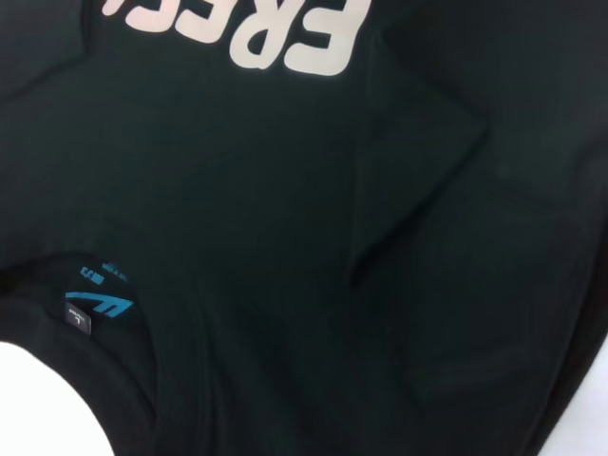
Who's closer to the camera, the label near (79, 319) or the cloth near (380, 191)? the cloth
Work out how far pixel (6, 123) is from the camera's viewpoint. 14.8 inches
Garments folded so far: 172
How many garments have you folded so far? 172 garments
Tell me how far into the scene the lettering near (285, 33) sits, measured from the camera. 11.7 inches
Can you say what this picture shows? It shows a dark shirt with pale lettering on it, lying on a white surface.
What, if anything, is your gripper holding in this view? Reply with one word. Nothing
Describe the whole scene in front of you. A dark, loosely folded shirt fills most of the view, with bold pale lettering upside down along the top. Its neckline is at the lower left, where a blue logo is printed inside near a small tag. Bright white areas show at the bottom left and bottom right corners.
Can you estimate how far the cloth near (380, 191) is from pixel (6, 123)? 10.4 inches
